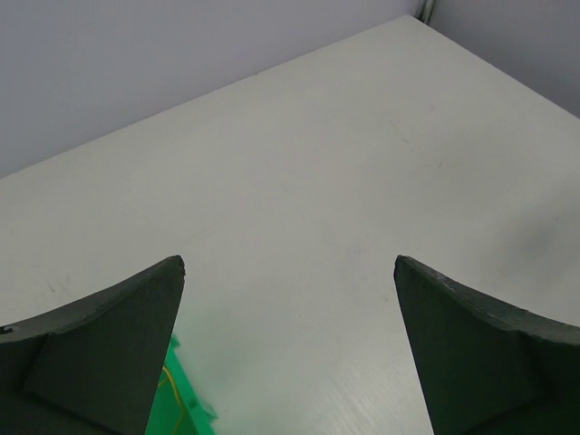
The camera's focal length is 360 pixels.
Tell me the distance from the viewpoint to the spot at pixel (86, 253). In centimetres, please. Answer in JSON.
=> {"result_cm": 45.9}
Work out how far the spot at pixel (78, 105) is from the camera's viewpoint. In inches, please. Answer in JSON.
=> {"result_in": 20.7}
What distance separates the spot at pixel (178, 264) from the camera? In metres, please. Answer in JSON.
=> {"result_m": 0.143}
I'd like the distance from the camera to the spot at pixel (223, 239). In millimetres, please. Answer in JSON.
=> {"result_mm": 471}
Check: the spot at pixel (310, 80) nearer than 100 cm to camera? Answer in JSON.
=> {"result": true}
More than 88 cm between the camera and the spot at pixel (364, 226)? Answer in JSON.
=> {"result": false}
